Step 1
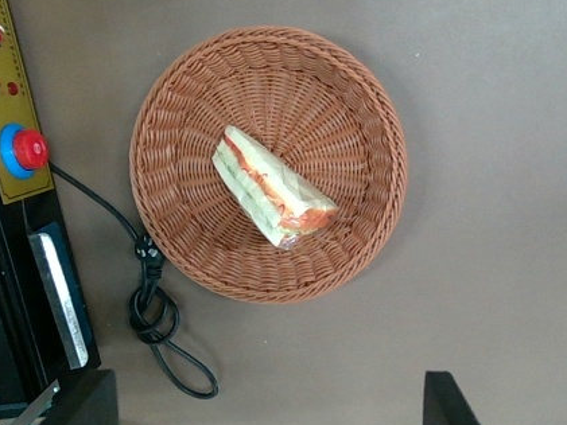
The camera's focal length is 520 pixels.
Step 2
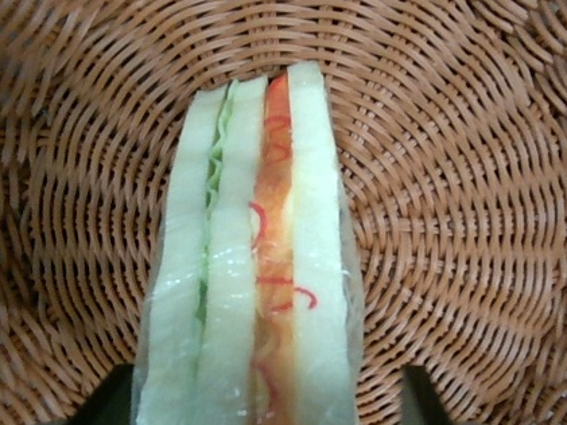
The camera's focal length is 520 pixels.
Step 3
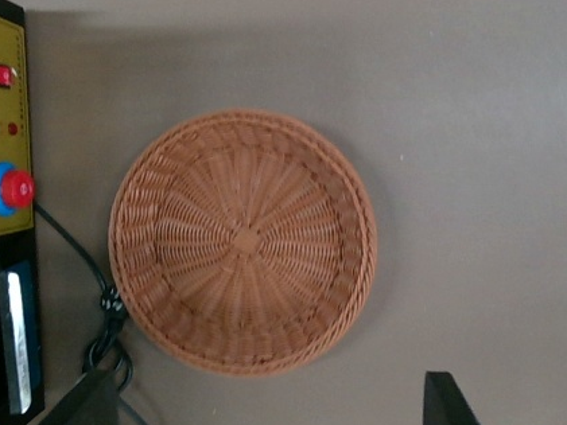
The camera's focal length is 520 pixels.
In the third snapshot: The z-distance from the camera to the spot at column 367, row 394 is 628mm.
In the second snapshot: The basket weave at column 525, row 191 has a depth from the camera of 194mm.
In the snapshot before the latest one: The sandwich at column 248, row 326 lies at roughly 125mm from the camera.
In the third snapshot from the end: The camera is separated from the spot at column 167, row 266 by 645mm.
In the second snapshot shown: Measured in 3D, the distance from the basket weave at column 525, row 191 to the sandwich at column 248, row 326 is 127mm.
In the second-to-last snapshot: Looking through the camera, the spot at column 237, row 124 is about 167mm away.
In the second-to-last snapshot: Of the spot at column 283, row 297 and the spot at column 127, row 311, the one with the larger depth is the spot at column 127, row 311.
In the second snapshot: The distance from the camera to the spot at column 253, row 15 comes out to 194mm.
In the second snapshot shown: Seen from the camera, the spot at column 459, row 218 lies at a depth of 196mm.
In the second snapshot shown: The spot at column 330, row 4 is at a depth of 191mm.
